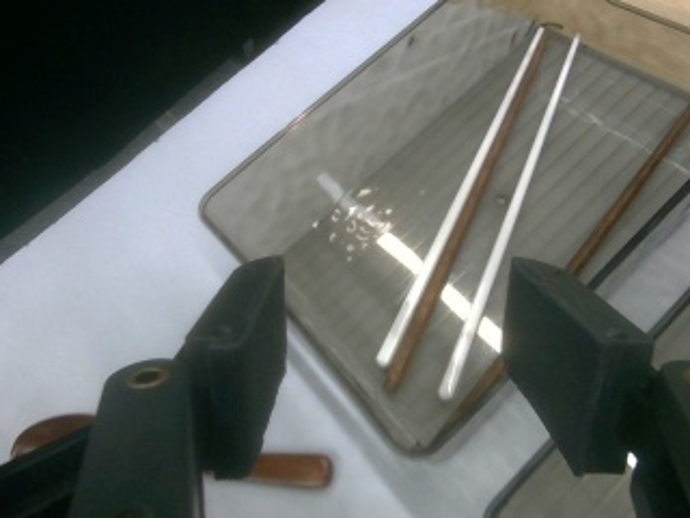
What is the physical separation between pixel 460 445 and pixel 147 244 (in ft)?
0.78

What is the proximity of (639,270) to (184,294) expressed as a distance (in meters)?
0.26

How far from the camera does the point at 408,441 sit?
0.745ft

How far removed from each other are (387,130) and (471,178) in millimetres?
58

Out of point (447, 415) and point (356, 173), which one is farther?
point (356, 173)

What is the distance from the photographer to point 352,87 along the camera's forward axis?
0.24 meters

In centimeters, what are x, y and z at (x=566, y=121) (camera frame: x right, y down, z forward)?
(13.3, -8.2, 27.9)

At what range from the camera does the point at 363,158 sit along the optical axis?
0.939ft

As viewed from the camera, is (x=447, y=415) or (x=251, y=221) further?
(x=251, y=221)

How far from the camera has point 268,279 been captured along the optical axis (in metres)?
0.09

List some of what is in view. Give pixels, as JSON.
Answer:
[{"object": "smoky clear plastic bin", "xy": [253, 178]}]

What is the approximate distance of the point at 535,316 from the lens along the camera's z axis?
85mm

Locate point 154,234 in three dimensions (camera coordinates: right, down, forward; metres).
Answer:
(-0.133, -0.017, 0.329)

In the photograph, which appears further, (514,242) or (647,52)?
(647,52)

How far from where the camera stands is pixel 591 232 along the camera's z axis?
0.24 metres

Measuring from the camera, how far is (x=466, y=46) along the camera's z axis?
283 mm

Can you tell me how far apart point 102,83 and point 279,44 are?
0.66 m

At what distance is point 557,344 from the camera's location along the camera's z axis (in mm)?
79
